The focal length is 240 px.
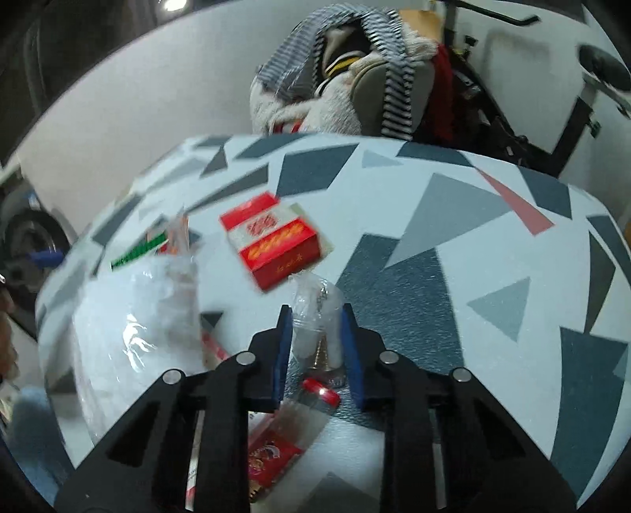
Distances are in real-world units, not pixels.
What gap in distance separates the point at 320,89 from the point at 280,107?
177mm

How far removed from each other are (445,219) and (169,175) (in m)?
0.47

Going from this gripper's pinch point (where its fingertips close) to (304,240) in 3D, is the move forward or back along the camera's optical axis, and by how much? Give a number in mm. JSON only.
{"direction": "forward", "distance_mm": 44}

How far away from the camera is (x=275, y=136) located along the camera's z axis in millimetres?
418

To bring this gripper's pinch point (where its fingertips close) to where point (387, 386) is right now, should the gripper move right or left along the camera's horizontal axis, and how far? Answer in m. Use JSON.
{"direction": "right", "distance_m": 0.022}

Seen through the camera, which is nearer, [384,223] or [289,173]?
[384,223]

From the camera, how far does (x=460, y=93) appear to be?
621mm

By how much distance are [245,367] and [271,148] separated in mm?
376

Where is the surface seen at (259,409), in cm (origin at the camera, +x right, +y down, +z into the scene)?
(-1.8, 5.1, 6.5)

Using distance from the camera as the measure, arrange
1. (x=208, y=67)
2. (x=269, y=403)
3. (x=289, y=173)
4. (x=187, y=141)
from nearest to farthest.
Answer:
1. (x=269, y=403)
2. (x=289, y=173)
3. (x=187, y=141)
4. (x=208, y=67)

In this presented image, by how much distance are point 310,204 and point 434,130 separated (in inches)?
24.90

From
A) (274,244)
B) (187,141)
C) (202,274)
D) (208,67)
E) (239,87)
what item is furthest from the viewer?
(239,87)

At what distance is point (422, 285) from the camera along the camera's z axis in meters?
0.16

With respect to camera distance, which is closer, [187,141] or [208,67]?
[187,141]

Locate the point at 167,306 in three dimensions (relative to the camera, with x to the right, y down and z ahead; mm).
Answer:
(-74, 27, 102)

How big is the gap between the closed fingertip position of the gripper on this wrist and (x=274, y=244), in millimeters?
70

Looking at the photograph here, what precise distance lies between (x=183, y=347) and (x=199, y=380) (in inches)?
1.35

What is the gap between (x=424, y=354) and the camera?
0.12 m

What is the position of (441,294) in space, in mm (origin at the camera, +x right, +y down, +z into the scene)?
(85, 29, 148)

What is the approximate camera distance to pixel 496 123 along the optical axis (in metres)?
0.45

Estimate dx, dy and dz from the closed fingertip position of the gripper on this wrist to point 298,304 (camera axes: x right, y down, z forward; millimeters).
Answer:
(-10, -10, -6)

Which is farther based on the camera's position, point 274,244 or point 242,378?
point 274,244

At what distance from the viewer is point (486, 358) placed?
110 millimetres

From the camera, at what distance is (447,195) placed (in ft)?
0.72

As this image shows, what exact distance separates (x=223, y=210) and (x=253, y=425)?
0.752ft

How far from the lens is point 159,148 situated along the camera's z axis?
0.84 meters

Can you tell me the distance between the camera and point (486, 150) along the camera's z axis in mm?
662
